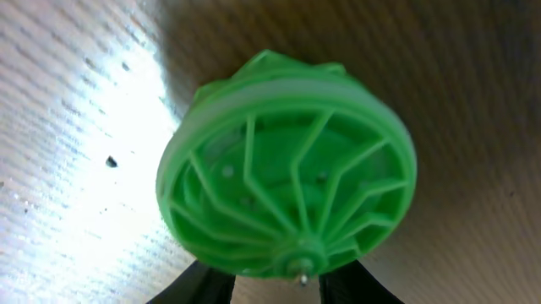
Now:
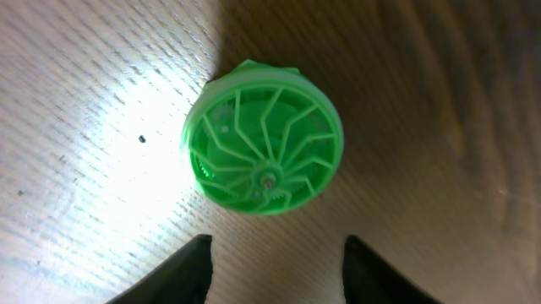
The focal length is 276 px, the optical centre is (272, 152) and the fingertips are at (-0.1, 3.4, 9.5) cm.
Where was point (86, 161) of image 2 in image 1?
[37, 190]
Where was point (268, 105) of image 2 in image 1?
[305, 142]
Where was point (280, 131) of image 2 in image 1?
[317, 173]
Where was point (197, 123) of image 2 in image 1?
[180, 167]
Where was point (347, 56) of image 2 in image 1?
[420, 45]
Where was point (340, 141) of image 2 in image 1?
[411, 187]
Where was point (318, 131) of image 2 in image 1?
[382, 176]
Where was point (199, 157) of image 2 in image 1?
[184, 215]
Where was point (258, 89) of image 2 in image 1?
[288, 112]
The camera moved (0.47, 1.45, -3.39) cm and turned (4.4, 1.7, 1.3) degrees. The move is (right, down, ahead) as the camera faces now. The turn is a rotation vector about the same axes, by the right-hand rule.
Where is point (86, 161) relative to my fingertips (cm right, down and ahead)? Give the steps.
Match in image 1: (37, 190)
Lens distortion: small
Without the rotation = (37, 190) rotated by (-4.4, -1.7, -1.3) degrees = (20, 219)
Disparity in x = 20 − 86 = -66 px
Pixels from centre = 20 − 272 = -252 px
Depth = (focal length × move right − pixels from centre × move ahead) / disparity = (276 × 0.47 − (-252) × (-3.39)) / (-66) = (129.72 − 854.28) / (-66) = -724.56 / (-66) = 11.0 cm
Right of the camera = (x − centre x) × depth / focal length = (86 − 272) × 11.0 / 276 = -7.4 cm
Down from the camera = (y − centre y) × depth / focal length = (161 − 152) × 11.0 / 276 = 0.4 cm
Offset = (right, down, depth) − fingertips = (-7.4, 0.4, 11.0) − (-0.1, 3.4, 9.5) = (-7.3, -3.0, 1.5) cm
Between the fingers? no
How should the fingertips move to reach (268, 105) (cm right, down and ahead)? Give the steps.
Match in image 1: (305, 142)
Lens distortion: small
Without the rotation = (305, 142) rotated by (-4.4, -1.7, -1.3) degrees = (297, 163)
Disparity in y = 163 − 105 = 58 px
Pixels from centre = 163 − 152 = 11 px
Depth = (focal length × move down − pixels from centre × move ahead) / disparity = (276 × 1.45 − 11 × (-3.39)) / 58 = (400.2 − (-37.29)) / 58 = 437.49 / 58 = 7.5 cm
Right of the camera = (x − centre x) × depth / focal length = (268 − 272) × 7.5 / 276 = -0.1 cm
Down from the camera = (y − centre y) × depth / focal length = (105 − 152) × 7.5 / 276 = -1.3 cm
Offset = (right, down, depth) − fingertips = (-0.1, -1.3, 7.5) − (-0.1, 3.4, 9.5) = (0.0, -4.7, -2.0) cm
Between the fingers? no
